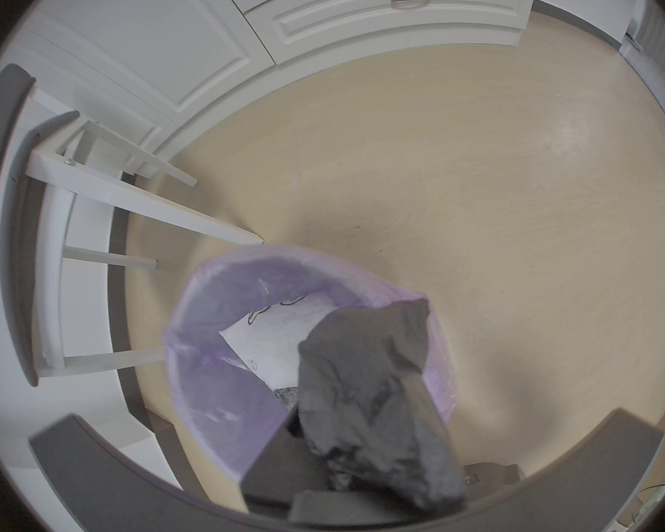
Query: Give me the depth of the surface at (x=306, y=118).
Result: around 438 millimetres
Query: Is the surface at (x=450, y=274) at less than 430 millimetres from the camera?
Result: yes
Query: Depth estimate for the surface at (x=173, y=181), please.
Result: around 602 millimetres
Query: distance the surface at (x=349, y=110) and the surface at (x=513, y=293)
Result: around 526 millimetres
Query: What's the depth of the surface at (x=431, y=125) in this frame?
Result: around 337 millimetres
